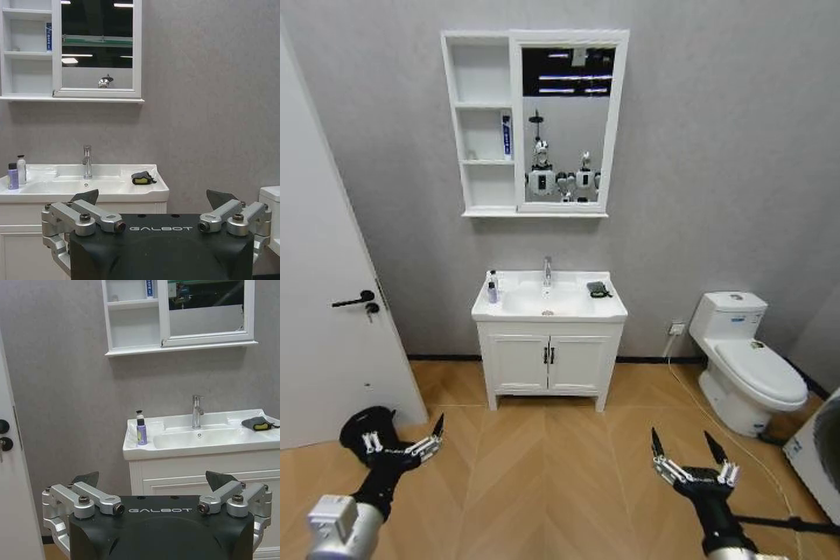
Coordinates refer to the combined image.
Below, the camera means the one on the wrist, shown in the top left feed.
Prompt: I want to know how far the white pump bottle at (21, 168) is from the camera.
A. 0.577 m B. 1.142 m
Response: B

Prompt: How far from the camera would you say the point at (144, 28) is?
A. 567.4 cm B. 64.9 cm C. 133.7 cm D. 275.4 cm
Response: C

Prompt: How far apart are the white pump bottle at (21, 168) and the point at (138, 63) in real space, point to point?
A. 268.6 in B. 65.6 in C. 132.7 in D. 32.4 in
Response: D

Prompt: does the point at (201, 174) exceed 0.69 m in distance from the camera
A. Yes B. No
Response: A

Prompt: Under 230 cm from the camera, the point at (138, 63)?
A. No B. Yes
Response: B

